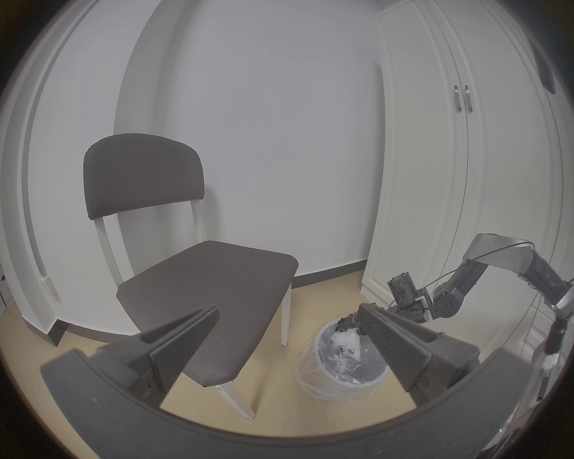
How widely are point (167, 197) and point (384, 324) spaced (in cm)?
54.1

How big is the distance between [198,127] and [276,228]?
1.953ft

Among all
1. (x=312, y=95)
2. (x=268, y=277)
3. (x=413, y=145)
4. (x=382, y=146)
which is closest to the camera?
(x=268, y=277)

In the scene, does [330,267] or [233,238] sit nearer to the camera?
[233,238]

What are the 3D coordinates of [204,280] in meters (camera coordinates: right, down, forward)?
(-0.188, 0.114, 0.325)

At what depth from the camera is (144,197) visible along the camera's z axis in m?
0.31

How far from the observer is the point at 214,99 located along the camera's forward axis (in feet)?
1.66

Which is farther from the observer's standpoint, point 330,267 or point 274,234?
point 330,267

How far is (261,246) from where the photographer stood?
80.3 cm

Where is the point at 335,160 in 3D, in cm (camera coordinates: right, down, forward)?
(27.0, -39.1, 79.6)

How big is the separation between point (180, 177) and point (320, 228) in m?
0.73

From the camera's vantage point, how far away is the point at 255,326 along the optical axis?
0.739 ft

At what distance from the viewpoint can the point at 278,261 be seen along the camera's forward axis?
43.5cm

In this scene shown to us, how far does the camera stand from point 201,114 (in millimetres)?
510

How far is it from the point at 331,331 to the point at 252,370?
1.151 feet

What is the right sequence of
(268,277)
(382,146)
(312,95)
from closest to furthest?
(268,277) < (312,95) < (382,146)

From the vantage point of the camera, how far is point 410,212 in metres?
0.57

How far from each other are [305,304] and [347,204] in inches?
25.70

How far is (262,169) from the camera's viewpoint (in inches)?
26.99

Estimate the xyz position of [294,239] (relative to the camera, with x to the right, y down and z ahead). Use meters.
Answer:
(0.043, 0.046, 0.860)

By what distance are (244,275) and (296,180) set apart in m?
0.56

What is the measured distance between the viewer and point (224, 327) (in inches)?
8.44

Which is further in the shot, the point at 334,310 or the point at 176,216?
the point at 334,310
